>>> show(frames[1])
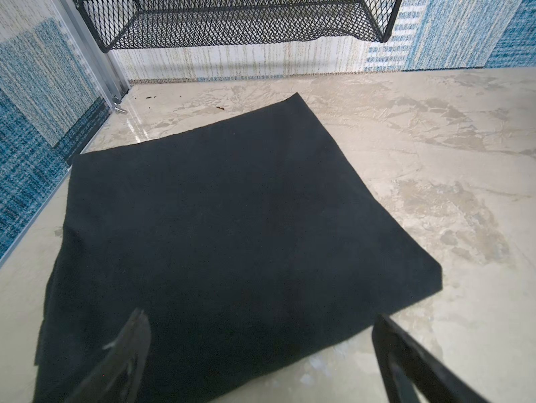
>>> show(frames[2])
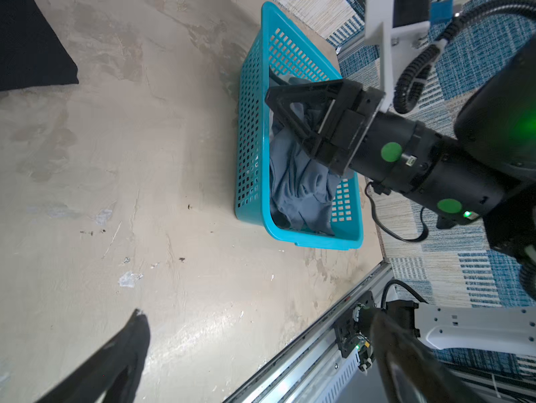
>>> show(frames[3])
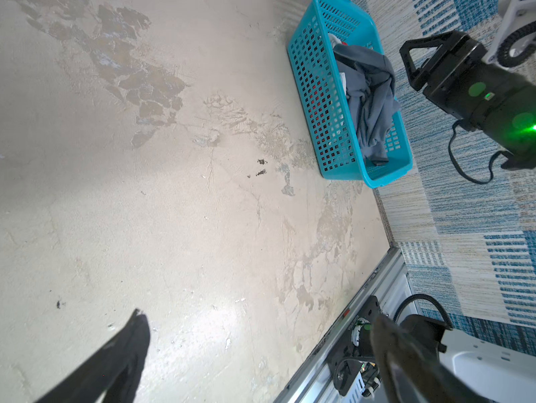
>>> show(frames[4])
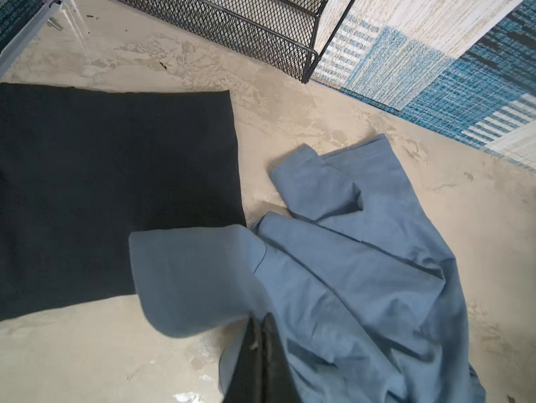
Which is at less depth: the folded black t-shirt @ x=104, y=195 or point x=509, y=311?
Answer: folded black t-shirt @ x=104, y=195
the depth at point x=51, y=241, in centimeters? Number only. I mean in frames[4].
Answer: 21.1
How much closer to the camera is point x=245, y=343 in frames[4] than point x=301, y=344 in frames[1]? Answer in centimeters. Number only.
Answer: 6.1
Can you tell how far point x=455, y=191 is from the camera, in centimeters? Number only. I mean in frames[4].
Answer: 42.2
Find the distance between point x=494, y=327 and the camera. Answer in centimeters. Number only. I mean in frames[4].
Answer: 35.9
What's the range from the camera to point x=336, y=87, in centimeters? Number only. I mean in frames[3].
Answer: 38.8
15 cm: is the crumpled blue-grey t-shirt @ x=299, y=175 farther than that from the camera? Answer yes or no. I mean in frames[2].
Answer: Yes
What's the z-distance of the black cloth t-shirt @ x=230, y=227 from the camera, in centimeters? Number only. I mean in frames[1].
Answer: 17.6
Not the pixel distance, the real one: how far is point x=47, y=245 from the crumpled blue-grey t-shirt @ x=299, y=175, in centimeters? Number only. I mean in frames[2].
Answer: 29.0
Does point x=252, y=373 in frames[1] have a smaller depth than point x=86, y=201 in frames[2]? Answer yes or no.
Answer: Yes
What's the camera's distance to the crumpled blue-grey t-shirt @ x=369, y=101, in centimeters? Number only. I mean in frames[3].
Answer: 43.2
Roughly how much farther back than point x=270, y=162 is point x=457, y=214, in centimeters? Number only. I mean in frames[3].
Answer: 15.6
